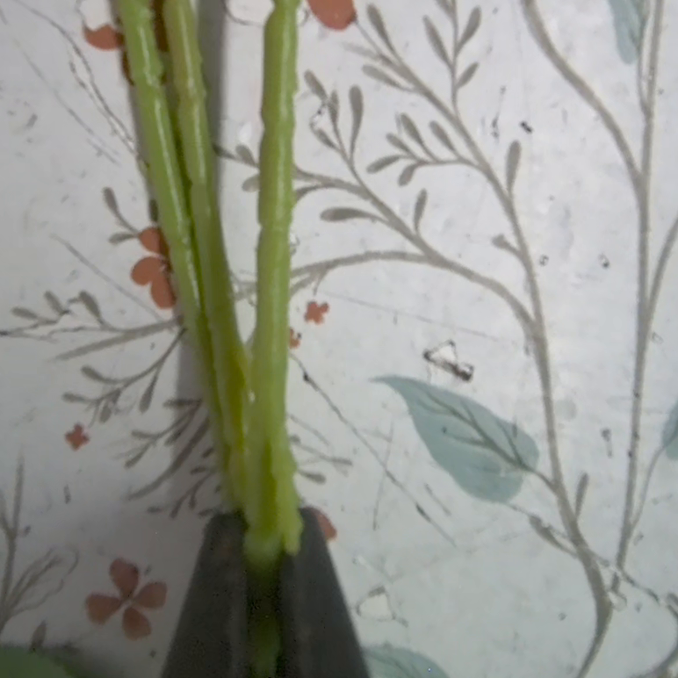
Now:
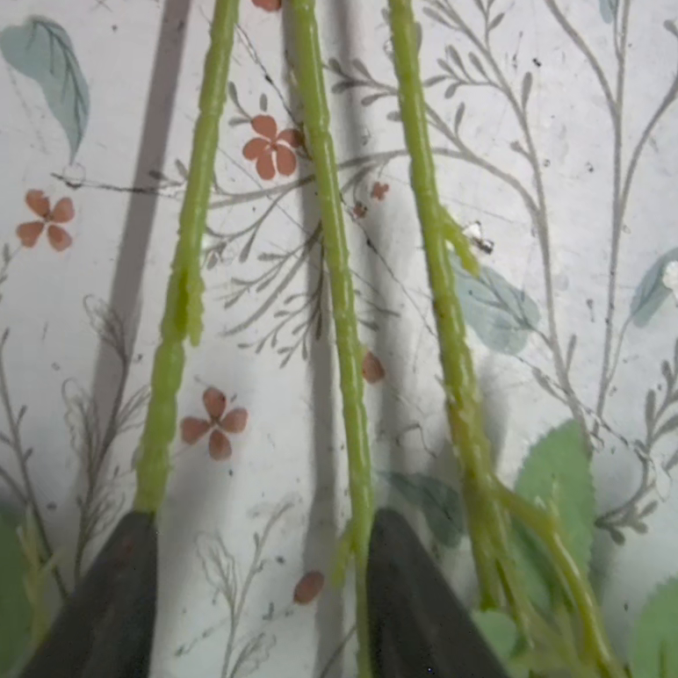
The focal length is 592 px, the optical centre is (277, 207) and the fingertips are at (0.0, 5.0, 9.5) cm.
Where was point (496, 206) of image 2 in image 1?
[475, 321]
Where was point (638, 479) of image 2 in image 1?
[672, 640]
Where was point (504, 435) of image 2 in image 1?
[495, 596]
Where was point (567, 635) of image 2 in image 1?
out of view
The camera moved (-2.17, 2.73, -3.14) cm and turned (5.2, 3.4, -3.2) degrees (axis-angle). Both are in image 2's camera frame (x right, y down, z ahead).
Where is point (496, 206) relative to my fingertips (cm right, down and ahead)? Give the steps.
Match in image 1: (475, 321)
Lens distortion: small
With the camera's turn undone = (475, 321) rotated by (-5.2, -3.4, 3.2) degrees = (432, 385)
Parallax in y = 385 - 206 = 179 px
Pixels from centre = 385 - 207 = 178 px
Depth = (focal length * move down - pixels from centre * move ahead) / parallax = (592 * 2.73 - 178 * (-3.14)) / 179 = (1616.16 - (-558.92)) / 179 = 2175.08 / 179 = 12.2 cm
Right of the camera = (x - centre x) * depth / focal length = (496 - 277) * 12.2 / 592 = 4.5 cm
Down from the camera = (y - centre y) * depth / focal length = (206 - 207) * 12.2 / 592 = 0.0 cm
From the fingertips = (right, down, depth) - fingertips = (4.5, 0.0, 12.2) - (0.0, 5.0, 9.5) = (4.5, -5.0, 2.7) cm
Between the fingers? no
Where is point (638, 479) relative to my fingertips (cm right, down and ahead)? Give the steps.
Match in image 1: (672, 640)
Lens distortion: small
With the camera's turn undone = (672, 640) rotated by (-5.2, -3.4, 3.2) degrees = (623, 732)
Parallax in y = 732 - 479 = 253 px
Pixels from centre = 732 - 207 = 525 px
Depth = (focal length * move down - pixels from centre * move ahead) / parallax = (592 * 2.73 - 525 * (-3.14)) / 253 = (1616.16 - (-1648.5)) / 253 = 3264.66 / 253 = 12.9 cm
Right of the camera: about 7.9 cm
Down from the camera: about 5.6 cm
From the fingertips = (right, down, depth) - fingertips = (7.9, 5.6, 12.9) - (0.0, 5.0, 9.5) = (7.9, 0.6, 3.4) cm
Between the fingers? no
